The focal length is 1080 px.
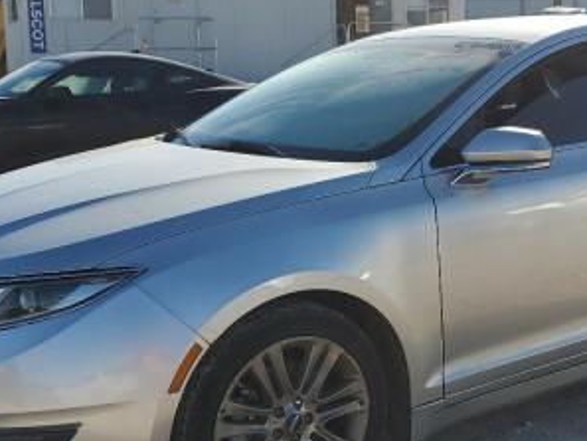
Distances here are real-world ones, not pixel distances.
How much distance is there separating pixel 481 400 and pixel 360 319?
60 cm

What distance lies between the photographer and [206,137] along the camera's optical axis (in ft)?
14.5

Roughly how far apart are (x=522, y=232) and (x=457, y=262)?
31cm

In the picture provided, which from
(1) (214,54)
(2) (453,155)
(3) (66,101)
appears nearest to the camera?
(2) (453,155)

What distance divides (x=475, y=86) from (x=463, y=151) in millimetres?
343

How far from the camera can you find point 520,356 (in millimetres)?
3811

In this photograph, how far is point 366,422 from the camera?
348 cm

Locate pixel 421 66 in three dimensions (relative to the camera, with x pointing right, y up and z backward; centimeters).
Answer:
(50, 60, -419)

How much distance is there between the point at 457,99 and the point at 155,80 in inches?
279

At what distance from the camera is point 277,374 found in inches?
130

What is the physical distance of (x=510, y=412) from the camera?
435 cm

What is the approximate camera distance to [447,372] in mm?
3632

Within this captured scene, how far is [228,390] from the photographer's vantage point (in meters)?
3.19

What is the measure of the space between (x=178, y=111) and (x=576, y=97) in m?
6.76

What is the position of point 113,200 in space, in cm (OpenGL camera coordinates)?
(-57, 6, -351)

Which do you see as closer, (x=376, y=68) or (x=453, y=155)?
(x=453, y=155)

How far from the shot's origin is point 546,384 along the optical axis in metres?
3.94

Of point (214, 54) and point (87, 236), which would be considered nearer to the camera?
point (87, 236)

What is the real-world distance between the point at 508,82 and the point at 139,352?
1.74 metres

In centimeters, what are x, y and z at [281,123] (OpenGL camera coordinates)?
(-4, 38, -425)

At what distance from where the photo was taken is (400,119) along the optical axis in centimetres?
385

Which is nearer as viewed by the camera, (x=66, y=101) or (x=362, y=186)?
(x=362, y=186)

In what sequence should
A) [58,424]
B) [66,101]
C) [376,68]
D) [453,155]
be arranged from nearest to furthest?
[58,424] < [453,155] < [376,68] < [66,101]
